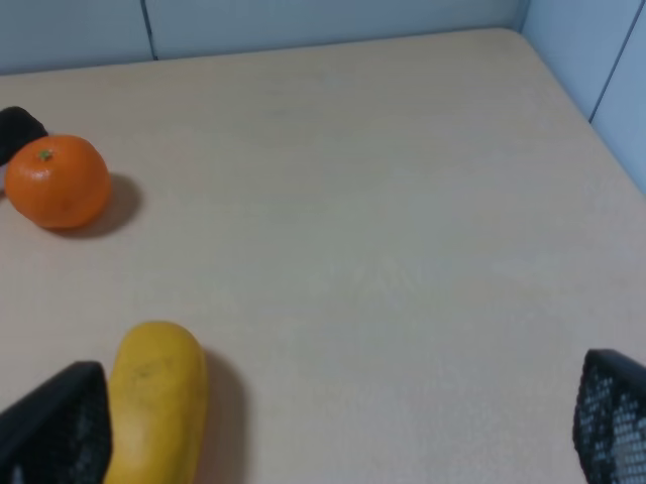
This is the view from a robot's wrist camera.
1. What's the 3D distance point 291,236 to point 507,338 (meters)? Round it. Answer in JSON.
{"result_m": 0.18}
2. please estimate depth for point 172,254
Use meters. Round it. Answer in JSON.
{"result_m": 0.48}
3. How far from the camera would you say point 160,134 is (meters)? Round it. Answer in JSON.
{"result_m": 0.57}
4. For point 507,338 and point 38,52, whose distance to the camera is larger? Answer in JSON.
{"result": "point 38,52"}
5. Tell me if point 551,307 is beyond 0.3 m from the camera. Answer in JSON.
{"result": true}
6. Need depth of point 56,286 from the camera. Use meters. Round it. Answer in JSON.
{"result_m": 0.46}
